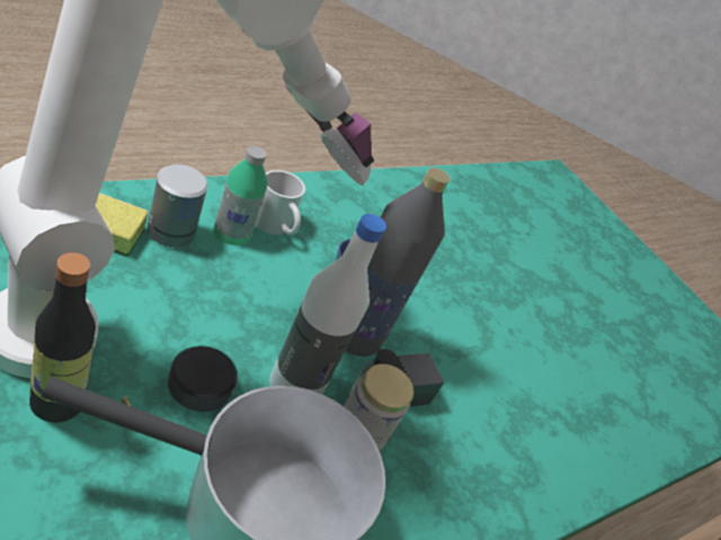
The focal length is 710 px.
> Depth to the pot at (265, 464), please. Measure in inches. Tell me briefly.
34.2 inches, roughly.
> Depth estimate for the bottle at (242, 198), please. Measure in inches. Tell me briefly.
Close to 42.3 inches.
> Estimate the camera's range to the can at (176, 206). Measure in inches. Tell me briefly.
It's about 40.4 inches away.
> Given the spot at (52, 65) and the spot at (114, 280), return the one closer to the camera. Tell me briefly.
The spot at (52, 65) is closer.
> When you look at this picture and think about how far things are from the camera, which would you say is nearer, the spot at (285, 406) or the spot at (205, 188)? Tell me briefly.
The spot at (285, 406), it seems.
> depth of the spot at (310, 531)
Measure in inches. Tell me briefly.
32.5 inches, roughly.
